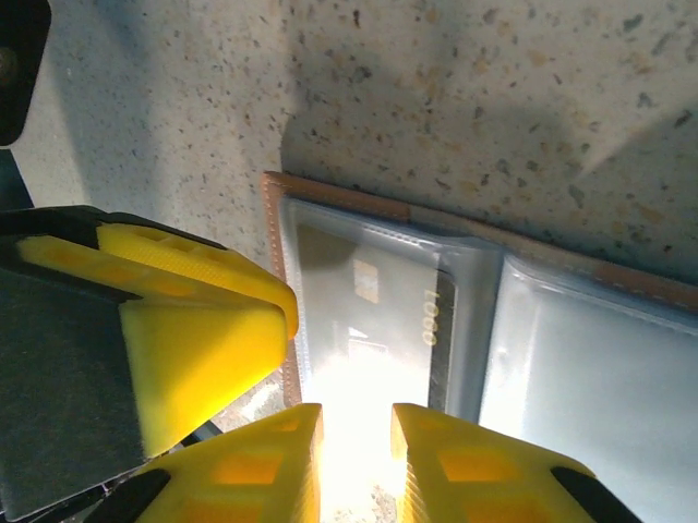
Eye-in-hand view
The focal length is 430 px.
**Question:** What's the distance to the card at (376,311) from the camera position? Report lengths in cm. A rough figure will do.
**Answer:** 11

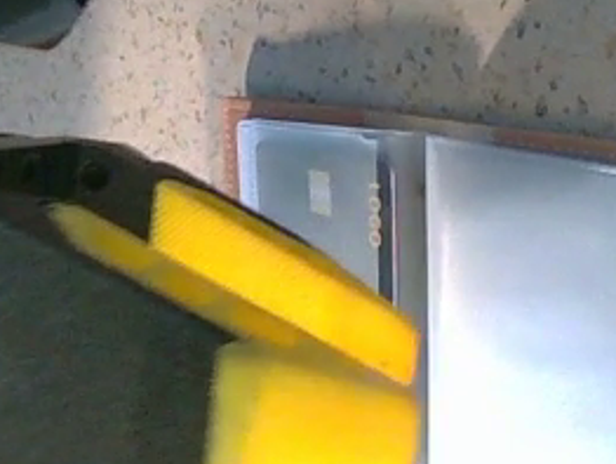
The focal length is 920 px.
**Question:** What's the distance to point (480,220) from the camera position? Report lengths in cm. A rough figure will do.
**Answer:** 19

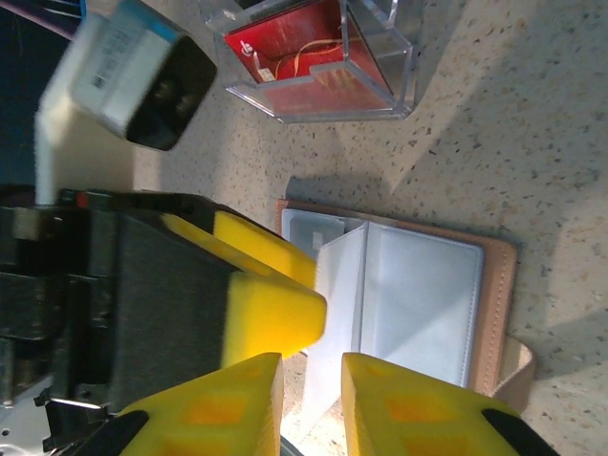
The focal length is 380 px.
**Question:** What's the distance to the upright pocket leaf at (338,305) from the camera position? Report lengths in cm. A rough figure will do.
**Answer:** 20

